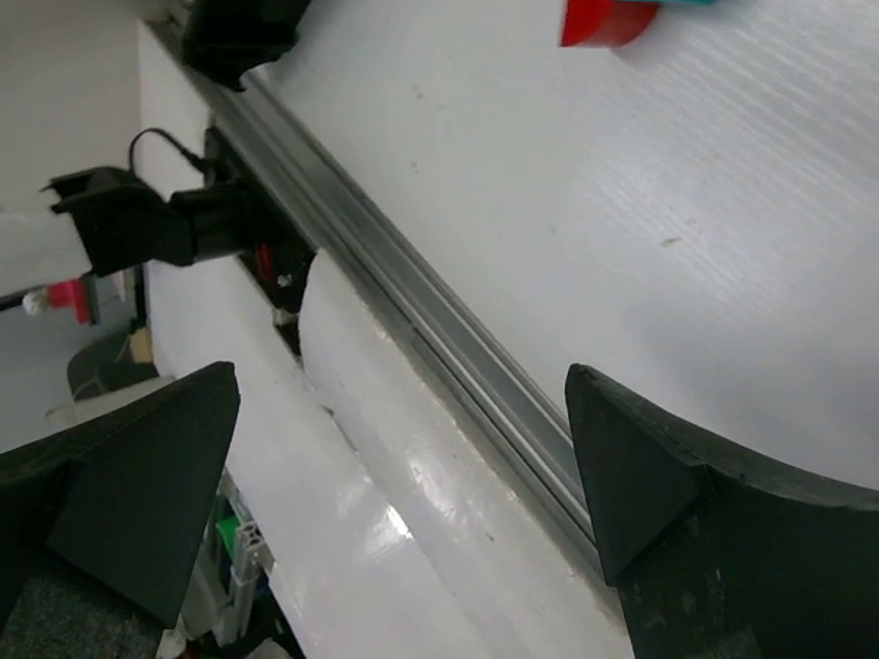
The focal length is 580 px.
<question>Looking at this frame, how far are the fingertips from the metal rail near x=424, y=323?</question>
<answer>It measures 23.3 cm.</answer>
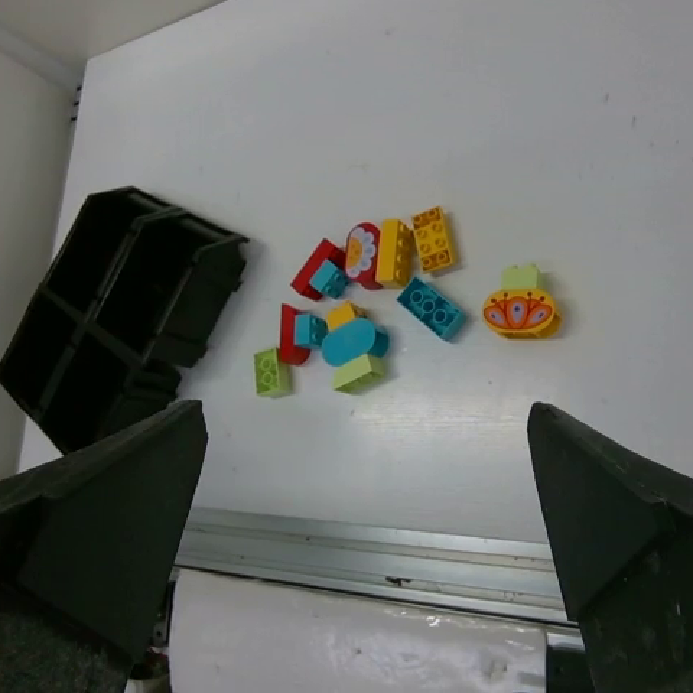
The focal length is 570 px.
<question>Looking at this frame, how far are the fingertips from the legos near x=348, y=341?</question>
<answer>It measures 41.0 cm.</answer>
